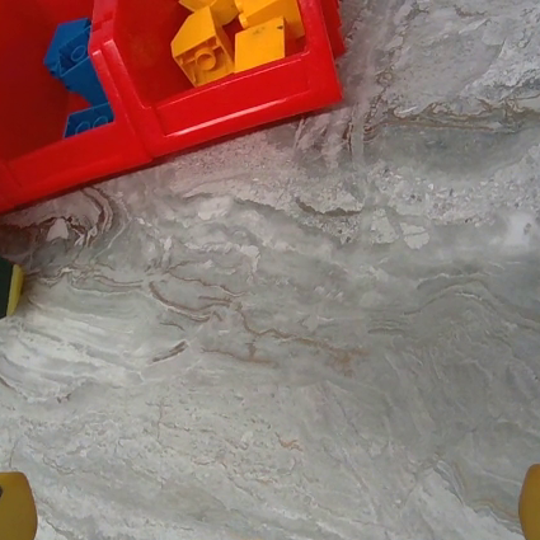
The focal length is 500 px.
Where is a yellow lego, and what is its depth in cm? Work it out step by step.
Pixel: (201, 45)
Edge pixels: (176, 62), (225, 35)
Size in pixels = √((225 − 176)² + (62 − 35)²) = 56 px
True size ≈ 3.5 cm
Depth = focal length × true size / size in pixels = 500 × 3.5 / 56 = 31.2 cm
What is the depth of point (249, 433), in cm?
25.0
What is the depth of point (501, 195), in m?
0.23
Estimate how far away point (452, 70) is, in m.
0.27
